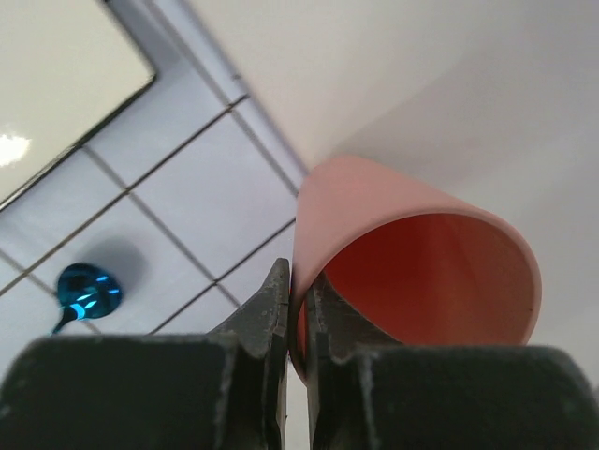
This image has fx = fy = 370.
Q: Need depth of the spot at 450,426 from the camera.
a. 0.015 metres
b. 0.030 metres
c. 0.008 metres
d. 0.004 metres
A: b
Q: Is it more than 0.6 metres from the camera to the spot at 77,328?
a. Yes
b. No
A: b
Q: What is the direct line distance between the spot at 77,328 and the spot at 409,412?
a. 0.474 metres
b. 0.271 metres
c. 0.831 metres
d. 0.154 metres
A: b
Q: How far is the spot at 571,48 from me, looking through this camera?
a. 0.164 metres
b. 0.264 metres
c. 0.102 metres
A: b
Q: How much distance separates the camera from the spot at 409,412?
a. 0.032 metres
b. 0.021 metres
A: a
Q: Distance of the spot at 389,28 from the lens?
a. 0.468 metres
b. 0.233 metres
A: b
Q: At what distance from the camera does the spot at 184,245 appear?
a. 0.243 metres
b. 0.143 metres
c. 0.084 metres
A: a
Q: Need depth of the spot at 48,271 from the camera.
a. 0.113 metres
b. 0.229 metres
c. 0.464 metres
A: b
